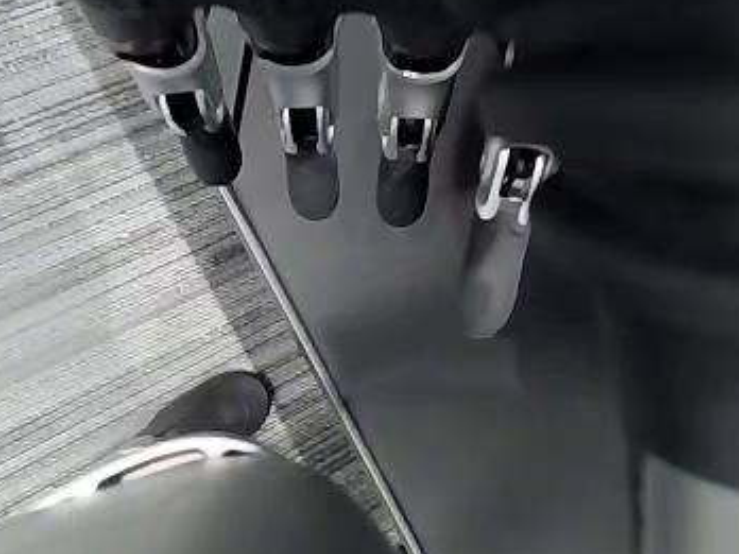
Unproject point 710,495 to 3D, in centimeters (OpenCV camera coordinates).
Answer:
(4.2, 2.7, 8.0)

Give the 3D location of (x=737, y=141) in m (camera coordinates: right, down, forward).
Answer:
(0.033, -0.012, 0.060)

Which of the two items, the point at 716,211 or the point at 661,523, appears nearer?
the point at 716,211

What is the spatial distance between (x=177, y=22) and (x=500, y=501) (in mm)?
215

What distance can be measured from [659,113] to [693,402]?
34 mm

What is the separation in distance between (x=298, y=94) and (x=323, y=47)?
5.4cm

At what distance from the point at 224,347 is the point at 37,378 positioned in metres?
0.154

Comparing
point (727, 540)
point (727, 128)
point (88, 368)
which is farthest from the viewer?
point (88, 368)

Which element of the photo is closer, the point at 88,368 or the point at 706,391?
the point at 706,391

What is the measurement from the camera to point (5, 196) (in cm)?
57.5

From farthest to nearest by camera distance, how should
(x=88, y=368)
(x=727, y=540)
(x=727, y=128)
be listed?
(x=88, y=368), (x=727, y=540), (x=727, y=128)

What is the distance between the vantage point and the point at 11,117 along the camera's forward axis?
0.588 m

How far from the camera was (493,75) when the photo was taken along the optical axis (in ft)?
0.256

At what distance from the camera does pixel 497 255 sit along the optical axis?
0.610ft

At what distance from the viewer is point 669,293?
2.81 inches

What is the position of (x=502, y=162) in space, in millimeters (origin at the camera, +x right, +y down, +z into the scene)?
(27, -23, 137)

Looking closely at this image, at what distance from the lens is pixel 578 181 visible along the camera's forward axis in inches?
2.94

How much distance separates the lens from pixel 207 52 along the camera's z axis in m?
0.131

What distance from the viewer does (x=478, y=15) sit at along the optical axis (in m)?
0.074

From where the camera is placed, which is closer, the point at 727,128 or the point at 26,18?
the point at 727,128

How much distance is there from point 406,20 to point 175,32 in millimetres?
41

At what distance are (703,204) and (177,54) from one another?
0.306ft

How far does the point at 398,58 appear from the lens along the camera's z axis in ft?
0.406
